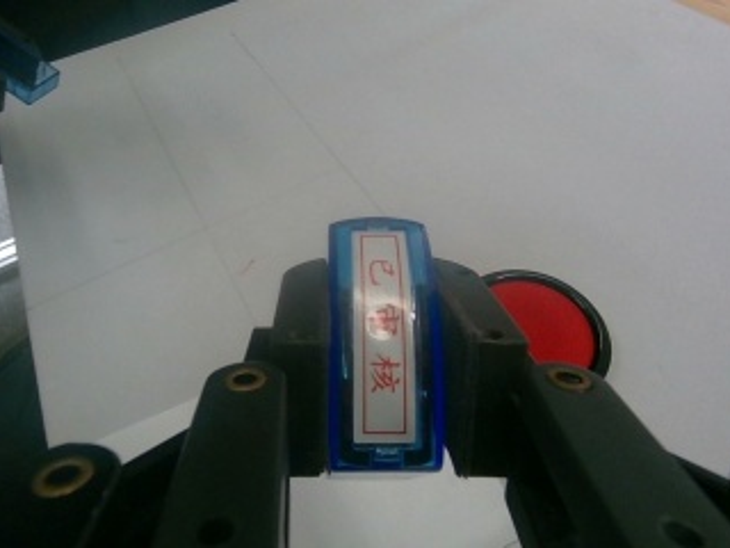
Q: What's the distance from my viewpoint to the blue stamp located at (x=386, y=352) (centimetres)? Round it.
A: Around 8 centimetres.
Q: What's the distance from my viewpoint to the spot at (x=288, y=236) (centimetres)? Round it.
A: Around 28 centimetres.
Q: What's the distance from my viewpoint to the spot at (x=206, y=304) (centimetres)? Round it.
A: Around 25 centimetres.
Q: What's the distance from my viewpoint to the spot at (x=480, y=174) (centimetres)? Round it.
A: Around 30 centimetres.
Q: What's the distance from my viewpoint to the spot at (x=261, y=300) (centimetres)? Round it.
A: Around 25 centimetres.
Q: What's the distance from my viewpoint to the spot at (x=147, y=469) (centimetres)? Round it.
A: Around 6 centimetres.
